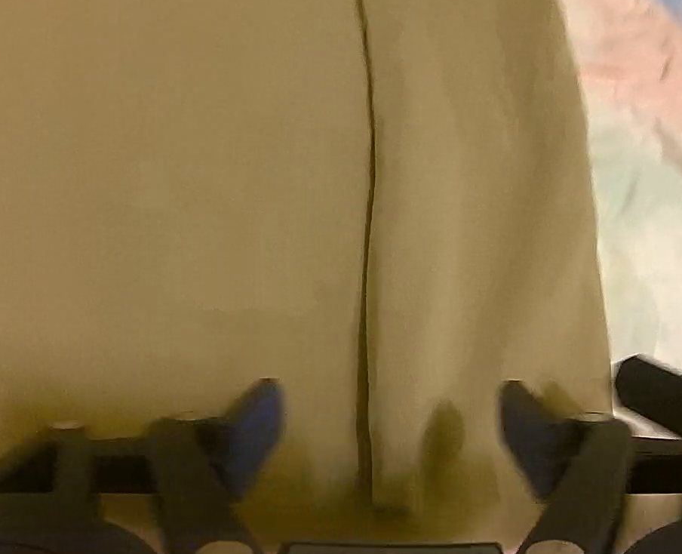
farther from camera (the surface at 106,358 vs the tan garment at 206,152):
The tan garment at 206,152
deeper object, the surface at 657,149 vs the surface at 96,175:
The surface at 657,149
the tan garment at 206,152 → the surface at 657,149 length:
287 mm
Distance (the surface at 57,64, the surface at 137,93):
45 mm
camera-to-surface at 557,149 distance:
263 mm
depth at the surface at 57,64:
223 mm
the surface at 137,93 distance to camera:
228 mm
